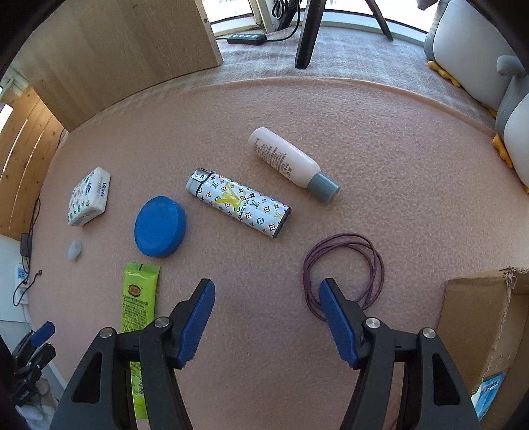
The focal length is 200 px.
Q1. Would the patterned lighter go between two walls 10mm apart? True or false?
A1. False.

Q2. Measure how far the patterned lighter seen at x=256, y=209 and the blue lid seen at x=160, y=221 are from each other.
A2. About 78mm.

